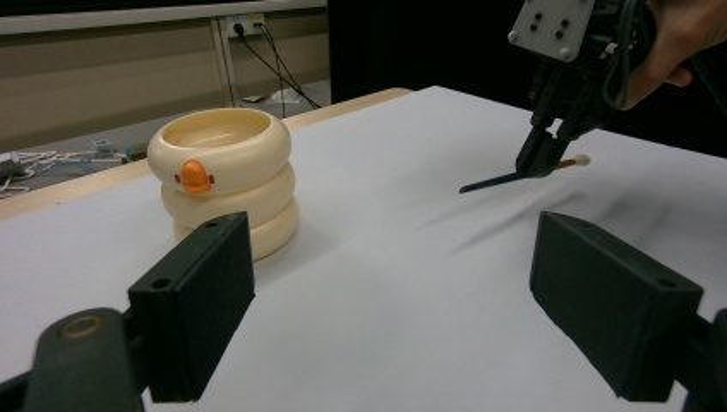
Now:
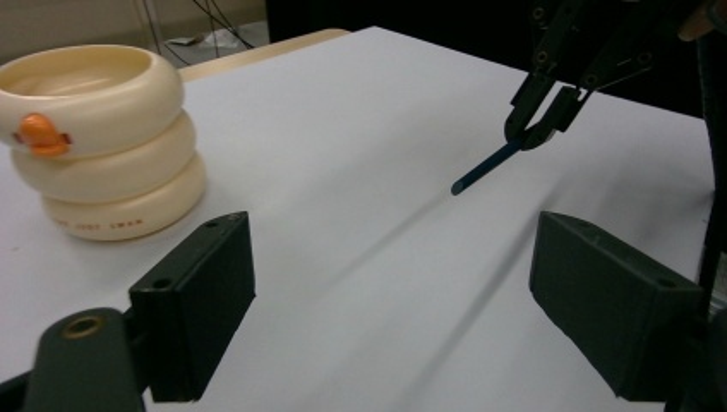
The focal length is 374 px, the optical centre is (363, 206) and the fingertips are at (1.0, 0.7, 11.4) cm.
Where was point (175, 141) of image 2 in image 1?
[281, 184]
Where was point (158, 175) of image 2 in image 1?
[267, 212]
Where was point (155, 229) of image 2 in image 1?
[259, 256]
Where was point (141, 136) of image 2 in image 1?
[260, 179]
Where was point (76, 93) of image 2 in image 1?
[217, 145]
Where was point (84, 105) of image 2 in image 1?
[225, 154]
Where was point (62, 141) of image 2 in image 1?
[208, 181]
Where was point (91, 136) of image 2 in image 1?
[226, 178]
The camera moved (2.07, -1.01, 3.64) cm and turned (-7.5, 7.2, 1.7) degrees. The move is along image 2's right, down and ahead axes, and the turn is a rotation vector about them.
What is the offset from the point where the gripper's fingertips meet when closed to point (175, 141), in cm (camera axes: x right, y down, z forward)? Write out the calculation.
Match in image 1: (281, 184)
Lens distortion: small
Corrected for the turn = (281, 184) rotated by (7.5, -7.2, -1.7) degrees = (227, 136)
Disparity in x = 227 - 175 = 52 px
Pixels from centre = 227 - 363 = -136 px
Depth = (focal length × move right - pixels from centre × move ahead) / disparity = (374 × 2.07 - (-136) × 3.64) / 52 = (774.18 - (-495.04)) / 52 = 1269.22 / 52 = 24.4 cm
Right of the camera = (x - centre x) × depth / focal length = (175 - 363) × 24.4 / 374 = -12.3 cm
Down from the camera = (y - centre y) × depth / focal length = (141 - 206) × 24.4 / 374 = -4.2 cm
From the fingertips = (right, down, depth) - fingertips = (-12.3, -4.2, 24.4) - (1.0, 0.7, 11.4) = (-13.3, -4.9, 13.0) cm
Between the fingers? no
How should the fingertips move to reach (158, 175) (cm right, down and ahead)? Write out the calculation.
Match in image 1: (267, 212)
Lens distortion: small
Corrected for the turn = (267, 212) rotated by (7.5, -7.2, -1.7) degrees = (214, 166)
Disparity in x = 214 - 158 = 56 px
Pixels from centre = 214 - 363 = -149 px
Depth = (focal length × move right - pixels from centre × move ahead) / disparity = (374 × 2.07 - (-149) × 3.64) / 56 = (774.18 - (-542.36)) / 56 = 1316.54 / 56 = 23.5 cm
Right of the camera ≈ -13.0 cm
Down from the camera ≈ -1.9 cm
From the fingertips = (right, down, depth) - fingertips = (-13.0, -1.9, 23.5) - (1.0, 0.7, 11.4) = (-14.0, -2.6, 12.1) cm
Between the fingers? no
